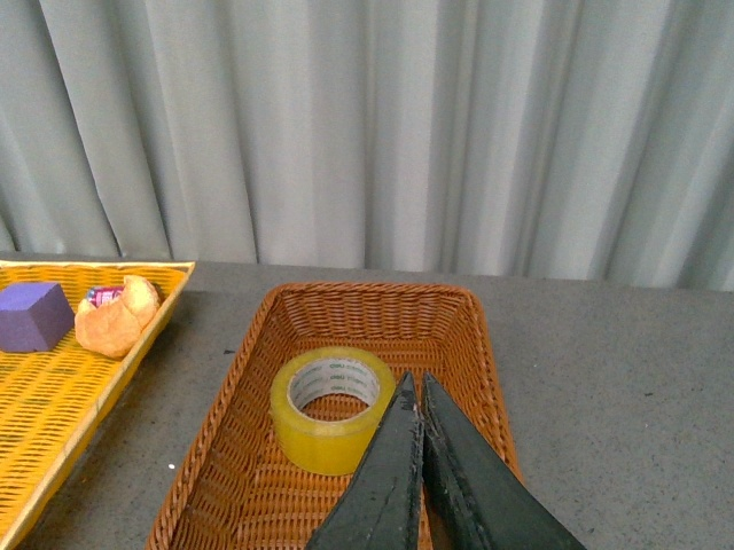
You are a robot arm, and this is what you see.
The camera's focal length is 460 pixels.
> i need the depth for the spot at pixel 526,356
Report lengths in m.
About 0.52 m.
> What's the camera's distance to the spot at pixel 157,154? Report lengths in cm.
About 65 cm.
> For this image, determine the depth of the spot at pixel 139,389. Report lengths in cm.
About 48 cm.
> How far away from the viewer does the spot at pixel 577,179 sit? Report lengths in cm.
About 62 cm.
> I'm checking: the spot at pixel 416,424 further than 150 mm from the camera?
Nope.
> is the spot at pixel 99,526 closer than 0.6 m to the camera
Yep.
